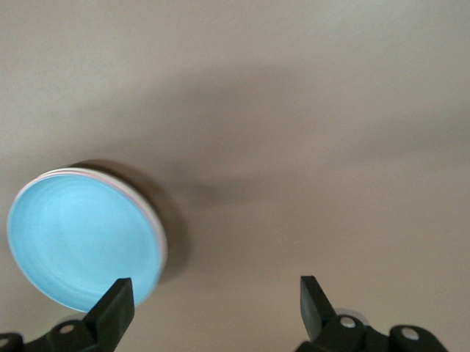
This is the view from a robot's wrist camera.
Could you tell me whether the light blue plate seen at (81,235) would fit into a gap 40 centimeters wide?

Yes

